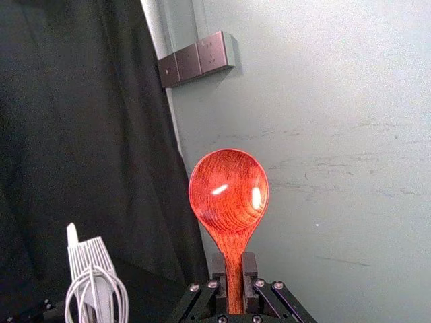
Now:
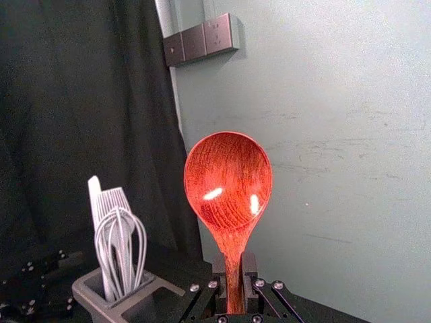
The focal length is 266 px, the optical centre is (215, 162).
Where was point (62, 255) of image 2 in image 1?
[47, 305]
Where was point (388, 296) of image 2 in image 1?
out of view
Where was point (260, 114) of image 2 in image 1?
[260, 132]
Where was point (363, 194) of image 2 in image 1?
[377, 212]
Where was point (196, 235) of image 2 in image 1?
[202, 260]
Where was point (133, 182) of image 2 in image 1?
[132, 210]
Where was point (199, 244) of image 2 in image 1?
[206, 270]
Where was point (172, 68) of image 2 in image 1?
[168, 89]
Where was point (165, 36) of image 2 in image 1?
[159, 57]
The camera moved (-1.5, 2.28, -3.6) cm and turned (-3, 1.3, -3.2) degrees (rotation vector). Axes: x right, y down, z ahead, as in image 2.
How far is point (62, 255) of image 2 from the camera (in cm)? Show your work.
In image 1: (47, 305)
Lens distortion: small
Corrected for the turn = (47, 305) rotated by (3, -1.3, 3.2) degrees = (36, 280)
Parallax in x = 36 − 62 = -26 px
Pixels from centre = 36 − 215 = -179 px
Depth = (focal length × move right − pixels from centre × move ahead) ÷ parallax = (266 × (-1.5) − (-179) × (-3.6)) ÷ (-26) = (-399 − 644.4) ÷ (-26) = -1043.4 ÷ (-26) = 40.1 cm
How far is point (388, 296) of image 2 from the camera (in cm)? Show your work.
In image 1: out of view, so can't triangulate
Depth by eye ≈ 64.0 cm
